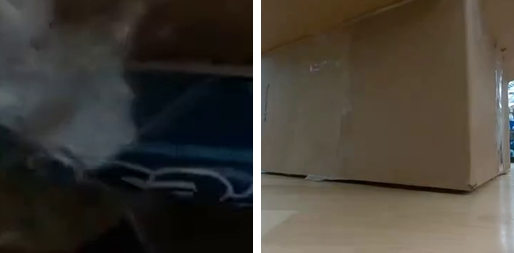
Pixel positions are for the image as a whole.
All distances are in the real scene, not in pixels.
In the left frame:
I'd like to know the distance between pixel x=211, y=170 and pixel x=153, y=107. Somewhere around 16 millimetres.
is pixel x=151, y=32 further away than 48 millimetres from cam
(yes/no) yes
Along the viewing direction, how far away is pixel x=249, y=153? 84 millimetres from the camera.
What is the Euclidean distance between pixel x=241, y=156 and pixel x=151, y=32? 35 millimetres or so.
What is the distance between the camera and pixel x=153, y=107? Close to 93 millimetres.
